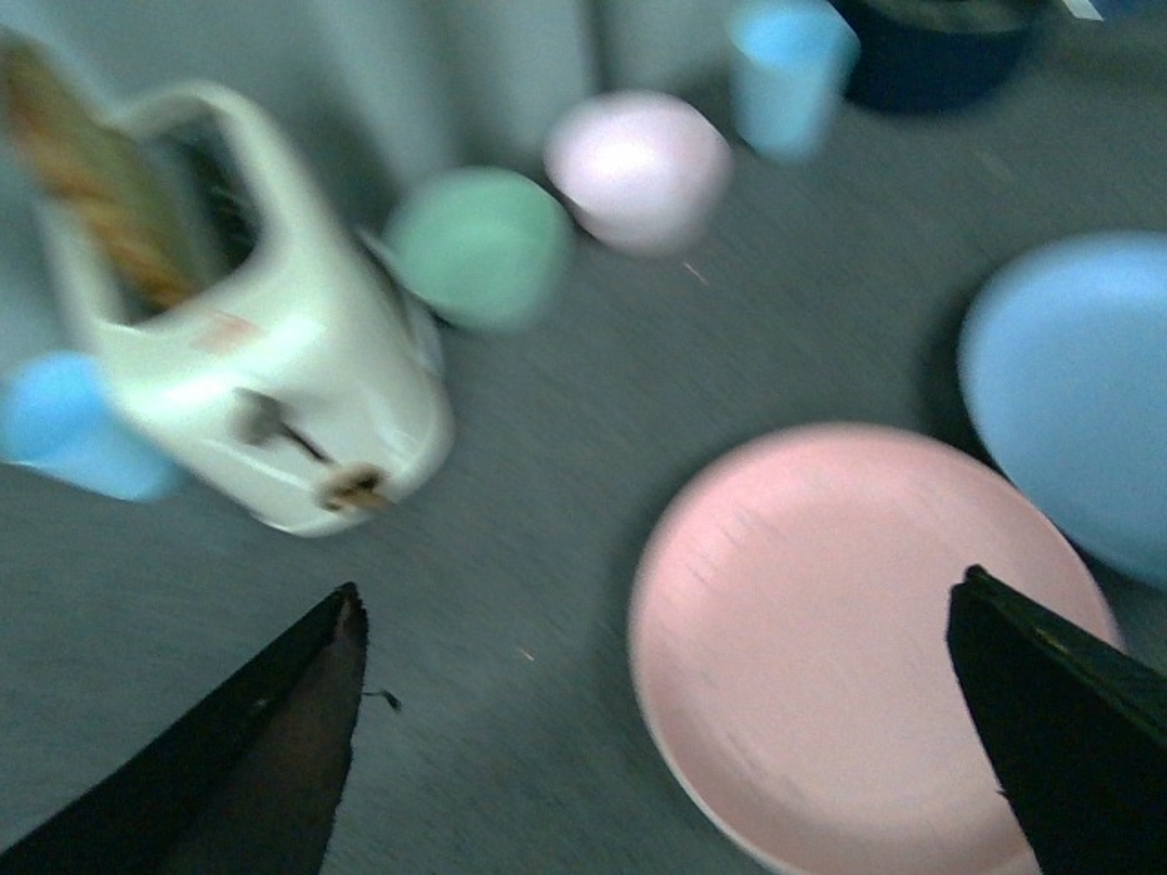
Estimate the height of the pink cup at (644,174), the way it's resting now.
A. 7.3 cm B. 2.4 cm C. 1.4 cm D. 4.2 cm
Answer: D
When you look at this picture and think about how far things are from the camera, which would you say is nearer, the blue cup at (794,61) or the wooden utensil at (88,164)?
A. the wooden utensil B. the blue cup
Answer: A
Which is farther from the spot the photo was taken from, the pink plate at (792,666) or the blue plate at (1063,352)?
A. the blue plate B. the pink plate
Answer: A
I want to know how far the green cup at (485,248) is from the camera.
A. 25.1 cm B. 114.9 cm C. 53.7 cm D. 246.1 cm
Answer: C
